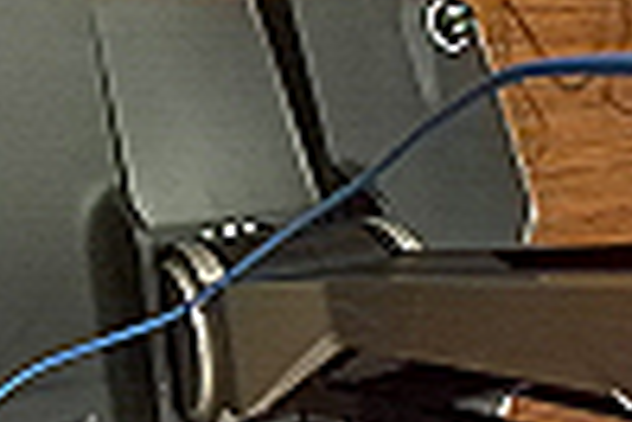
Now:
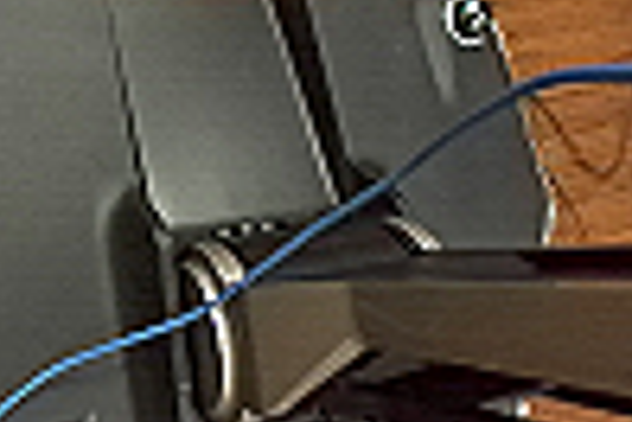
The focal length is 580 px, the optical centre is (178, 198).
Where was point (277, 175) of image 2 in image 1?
[259, 169]
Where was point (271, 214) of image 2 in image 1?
[252, 214]
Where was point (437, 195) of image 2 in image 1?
[419, 188]
